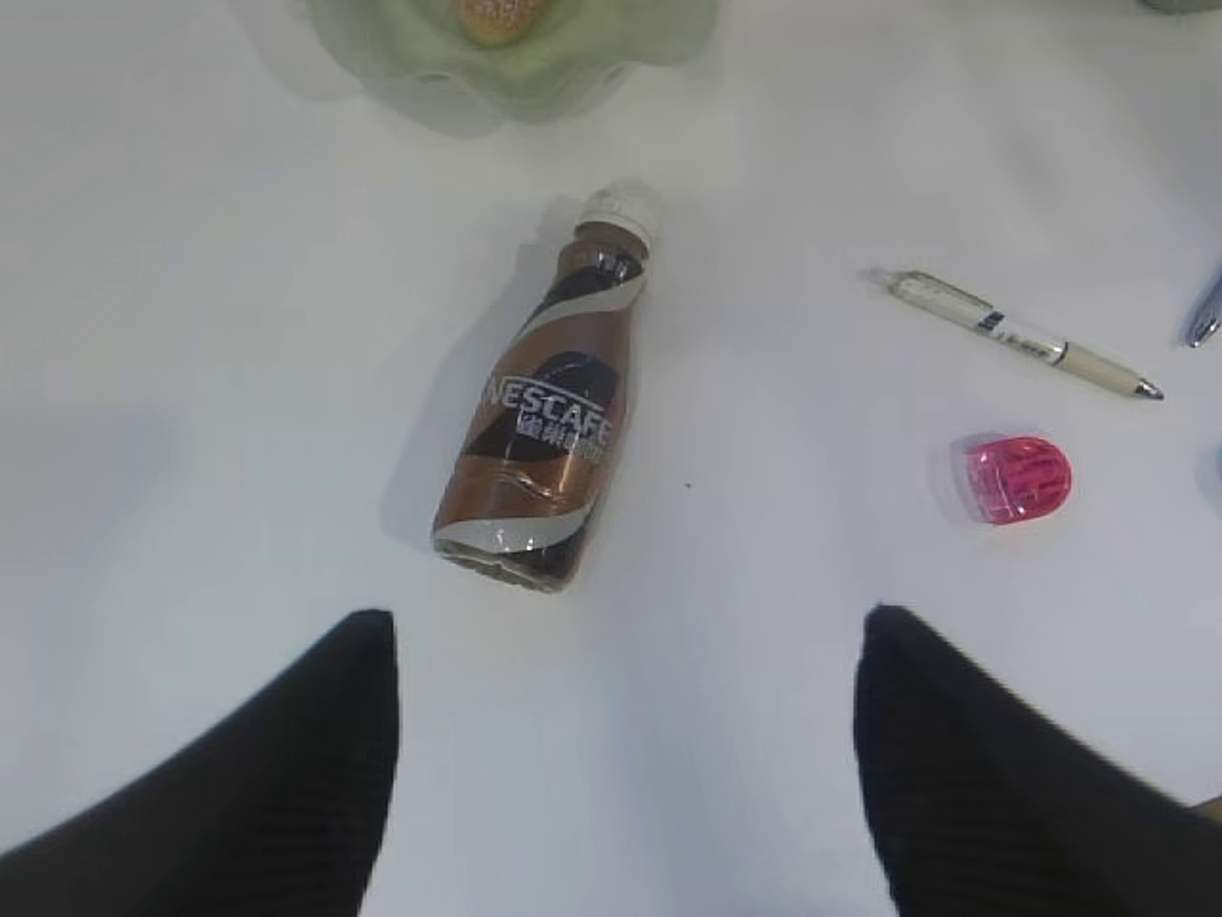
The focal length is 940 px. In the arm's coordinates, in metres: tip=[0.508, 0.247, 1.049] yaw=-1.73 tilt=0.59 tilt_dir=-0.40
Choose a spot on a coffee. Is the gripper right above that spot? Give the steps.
Coffee: pixel (545, 409)
Where the gripper would land: (515, 633)
Gap right in the image ≈ 0.005 m
Gap up in the image ≈ 0.083 m
Image right, in the arm's axes = (cos(yaw), sin(yaw)) = (cos(-1.73), sin(-1.73)) = (-0.159, -0.987)
Image up, in the arm's axes = (-sin(yaw), cos(yaw)) = (0.987, -0.159)
Move = gap right × image right + gap up × image up = 0.005 × (-0.159, -0.987) + 0.083 × (0.987, -0.159) = (0.081, -0.018) m
Target = tip + move = (0.508, 0.247) + (0.081, -0.018) = (0.589, 0.229) m
Length of the move = √(0.081² + (-0.018)²) = 0.083 m
Lined up (within 0.02 m)? 0.083 ≥ 0.02, so no
